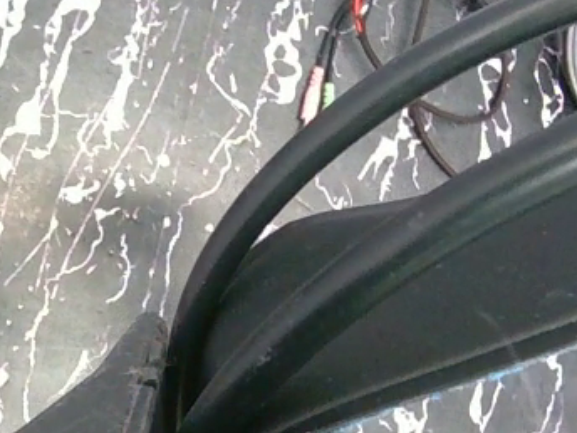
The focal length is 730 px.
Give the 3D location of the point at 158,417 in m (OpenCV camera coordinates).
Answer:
(-0.019, 0.030, 0.104)

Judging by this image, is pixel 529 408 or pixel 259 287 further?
pixel 529 408

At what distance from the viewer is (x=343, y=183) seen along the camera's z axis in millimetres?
473

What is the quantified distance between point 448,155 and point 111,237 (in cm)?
23.7

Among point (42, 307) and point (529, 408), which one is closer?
point (42, 307)

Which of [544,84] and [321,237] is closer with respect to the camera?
[321,237]

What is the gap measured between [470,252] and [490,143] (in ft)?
1.486

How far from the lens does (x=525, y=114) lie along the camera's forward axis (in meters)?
0.536

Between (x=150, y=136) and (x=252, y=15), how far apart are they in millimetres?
101

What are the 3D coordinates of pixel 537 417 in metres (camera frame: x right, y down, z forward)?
(0.176, 0.143, 0.533)

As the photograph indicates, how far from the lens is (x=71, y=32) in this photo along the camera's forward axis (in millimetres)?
405

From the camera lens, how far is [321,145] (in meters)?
0.105

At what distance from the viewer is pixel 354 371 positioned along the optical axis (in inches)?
3.29

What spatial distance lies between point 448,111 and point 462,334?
44.3cm

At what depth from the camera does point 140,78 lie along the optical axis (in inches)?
16.55

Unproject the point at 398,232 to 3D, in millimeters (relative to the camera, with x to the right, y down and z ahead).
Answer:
(12, 2, 83)

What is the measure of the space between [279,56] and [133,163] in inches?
4.55

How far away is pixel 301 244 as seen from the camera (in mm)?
109

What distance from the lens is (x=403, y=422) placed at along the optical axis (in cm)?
48.7

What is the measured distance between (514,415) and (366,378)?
1.578ft

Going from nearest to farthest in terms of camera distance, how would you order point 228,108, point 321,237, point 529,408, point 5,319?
point 321,237
point 5,319
point 228,108
point 529,408

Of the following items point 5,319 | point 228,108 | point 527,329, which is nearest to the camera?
point 527,329

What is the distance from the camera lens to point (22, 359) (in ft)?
1.267
